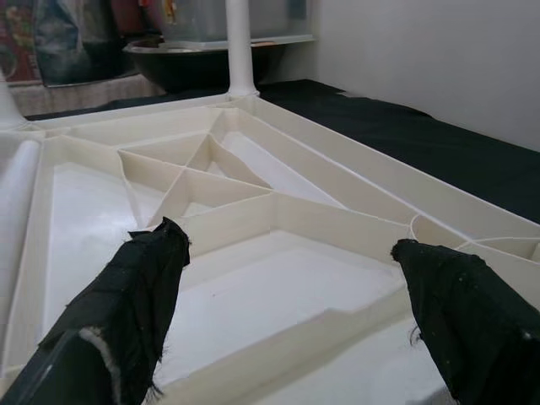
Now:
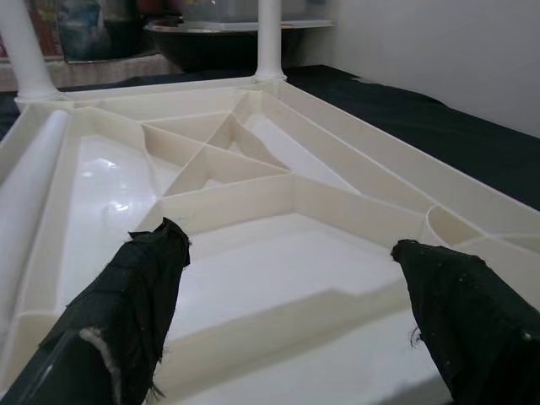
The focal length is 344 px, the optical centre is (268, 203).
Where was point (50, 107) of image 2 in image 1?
[18, 138]
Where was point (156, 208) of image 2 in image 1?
hidden
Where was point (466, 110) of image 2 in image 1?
[452, 121]
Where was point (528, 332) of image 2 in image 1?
on the gripper
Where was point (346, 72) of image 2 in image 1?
[330, 86]
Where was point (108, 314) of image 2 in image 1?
on the gripper
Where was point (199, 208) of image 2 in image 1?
hidden
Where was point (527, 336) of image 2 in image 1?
on the gripper
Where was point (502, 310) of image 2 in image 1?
on the gripper
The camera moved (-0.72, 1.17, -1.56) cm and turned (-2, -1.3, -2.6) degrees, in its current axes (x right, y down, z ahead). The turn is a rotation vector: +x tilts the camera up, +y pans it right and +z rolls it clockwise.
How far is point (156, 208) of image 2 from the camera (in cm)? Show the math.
In image 1: hidden, so can't triangulate
Depth by eye ≈ 20.6 cm
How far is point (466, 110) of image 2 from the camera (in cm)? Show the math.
In image 1: (452, 121)
Lens distortion: small
Without the rotation = (452, 121) rotated by (2, 1.3, 2.6) degrees = (468, 116)
Disparity in y = 116 − 110 = 6 px, too small to triangulate
Depth by eye ≈ 47.1 cm
